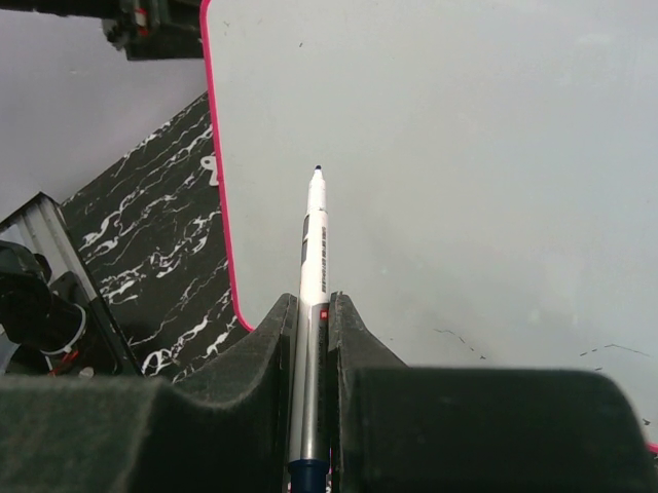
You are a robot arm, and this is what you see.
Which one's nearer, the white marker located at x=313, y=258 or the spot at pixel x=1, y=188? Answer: white marker located at x=313, y=258
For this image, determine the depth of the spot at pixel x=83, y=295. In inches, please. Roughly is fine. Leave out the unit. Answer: 23
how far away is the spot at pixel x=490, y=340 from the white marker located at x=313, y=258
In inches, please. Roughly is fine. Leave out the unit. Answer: 8
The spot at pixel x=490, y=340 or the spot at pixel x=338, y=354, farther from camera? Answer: spot at pixel x=490, y=340
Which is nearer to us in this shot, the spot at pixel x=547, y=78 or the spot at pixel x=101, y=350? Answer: spot at pixel x=547, y=78
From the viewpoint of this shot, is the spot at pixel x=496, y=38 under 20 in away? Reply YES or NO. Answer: YES
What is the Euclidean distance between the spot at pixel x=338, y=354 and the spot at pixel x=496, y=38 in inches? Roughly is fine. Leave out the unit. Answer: 9
